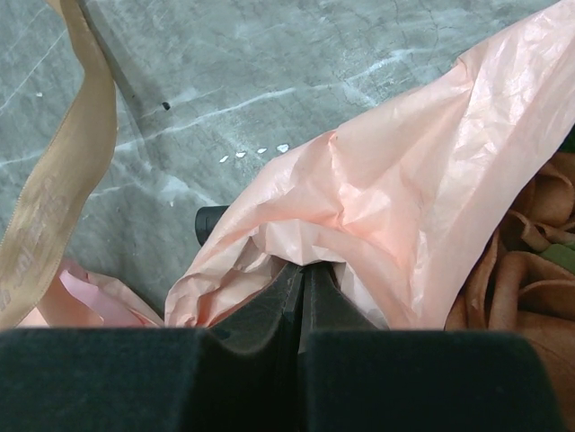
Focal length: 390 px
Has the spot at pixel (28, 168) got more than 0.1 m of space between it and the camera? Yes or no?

Yes

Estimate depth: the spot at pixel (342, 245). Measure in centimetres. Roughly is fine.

Approx. 12 cm

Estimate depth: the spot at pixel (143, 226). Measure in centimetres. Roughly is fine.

Approx. 20 cm

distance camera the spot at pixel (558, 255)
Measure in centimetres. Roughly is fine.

Approx. 10 cm

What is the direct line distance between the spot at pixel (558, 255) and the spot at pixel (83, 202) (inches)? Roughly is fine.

Approx. 7 in

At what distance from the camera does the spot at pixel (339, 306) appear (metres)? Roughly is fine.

Approx. 0.09 m

